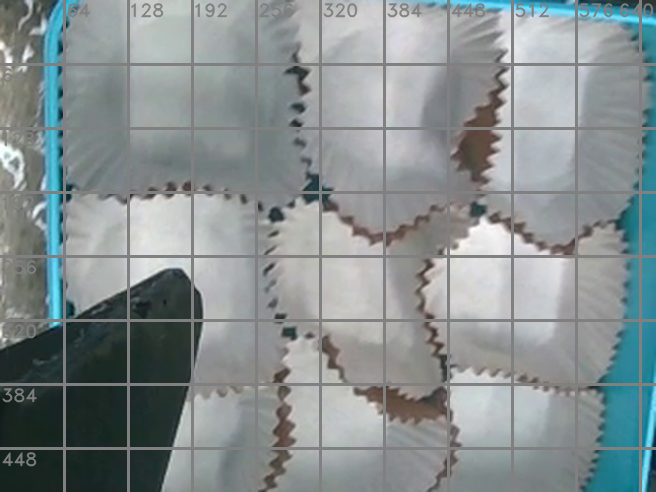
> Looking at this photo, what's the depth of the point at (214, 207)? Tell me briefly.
Roughly 25 cm from the viewpoint.
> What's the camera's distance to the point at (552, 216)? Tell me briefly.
It's about 27 cm away.
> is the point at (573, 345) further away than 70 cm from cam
No
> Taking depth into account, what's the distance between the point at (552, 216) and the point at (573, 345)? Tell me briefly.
Somewhere around 5 cm.
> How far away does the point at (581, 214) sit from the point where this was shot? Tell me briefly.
It's 27 cm away.
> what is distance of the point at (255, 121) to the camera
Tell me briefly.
It's 25 cm away.
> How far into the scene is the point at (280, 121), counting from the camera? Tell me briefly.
25 cm from the camera.
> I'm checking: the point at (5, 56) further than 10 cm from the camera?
Yes
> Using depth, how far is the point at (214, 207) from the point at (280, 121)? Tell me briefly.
Estimated: 3 cm.
